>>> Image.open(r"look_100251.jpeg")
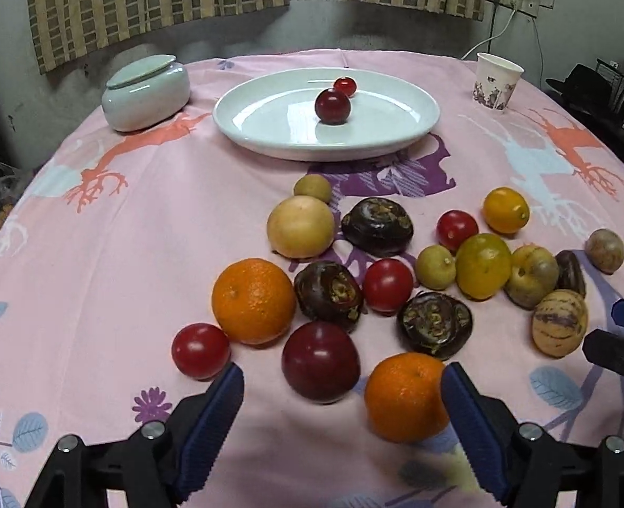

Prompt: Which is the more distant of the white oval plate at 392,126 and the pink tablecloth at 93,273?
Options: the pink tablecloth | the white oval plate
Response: the white oval plate

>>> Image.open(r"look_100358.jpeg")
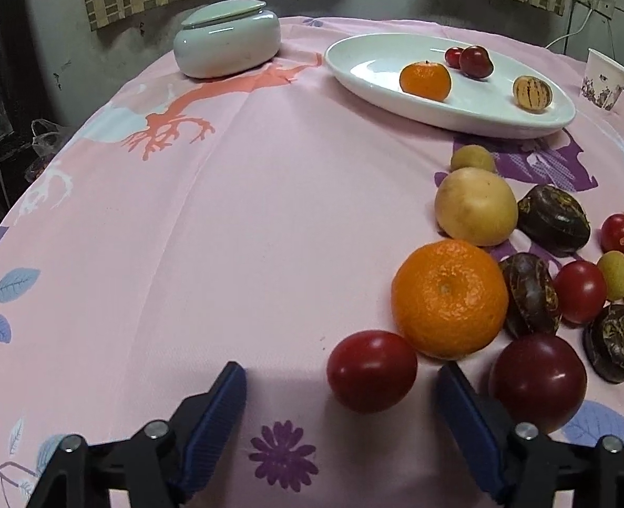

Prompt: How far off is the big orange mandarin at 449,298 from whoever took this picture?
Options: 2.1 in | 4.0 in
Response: 4.0 in

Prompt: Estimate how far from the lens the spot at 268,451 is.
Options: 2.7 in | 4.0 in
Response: 4.0 in

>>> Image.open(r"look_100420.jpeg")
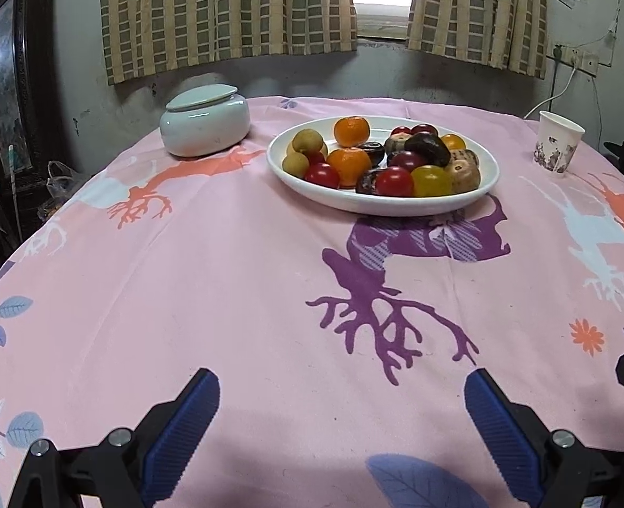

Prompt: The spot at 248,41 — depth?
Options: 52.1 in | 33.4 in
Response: 33.4 in

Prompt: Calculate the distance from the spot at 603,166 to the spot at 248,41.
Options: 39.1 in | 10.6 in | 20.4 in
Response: 39.1 in

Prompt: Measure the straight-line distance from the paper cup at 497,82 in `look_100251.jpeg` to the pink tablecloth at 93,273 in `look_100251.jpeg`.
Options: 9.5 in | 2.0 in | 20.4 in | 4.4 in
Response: 20.4 in

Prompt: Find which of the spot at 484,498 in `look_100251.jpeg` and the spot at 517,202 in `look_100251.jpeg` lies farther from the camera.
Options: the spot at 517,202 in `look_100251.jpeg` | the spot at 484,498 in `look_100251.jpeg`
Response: the spot at 517,202 in `look_100251.jpeg`

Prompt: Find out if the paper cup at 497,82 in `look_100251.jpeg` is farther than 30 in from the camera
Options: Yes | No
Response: No

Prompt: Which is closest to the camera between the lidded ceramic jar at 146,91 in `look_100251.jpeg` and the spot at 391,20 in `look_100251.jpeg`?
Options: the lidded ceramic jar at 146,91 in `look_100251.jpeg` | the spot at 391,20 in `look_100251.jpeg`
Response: the lidded ceramic jar at 146,91 in `look_100251.jpeg`

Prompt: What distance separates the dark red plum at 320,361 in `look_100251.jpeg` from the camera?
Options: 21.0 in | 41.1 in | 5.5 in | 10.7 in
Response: 5.5 in

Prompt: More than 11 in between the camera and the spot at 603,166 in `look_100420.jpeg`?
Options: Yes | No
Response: Yes

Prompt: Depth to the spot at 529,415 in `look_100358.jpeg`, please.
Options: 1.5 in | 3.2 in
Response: 3.2 in

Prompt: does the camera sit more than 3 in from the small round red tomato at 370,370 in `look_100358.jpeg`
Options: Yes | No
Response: Yes

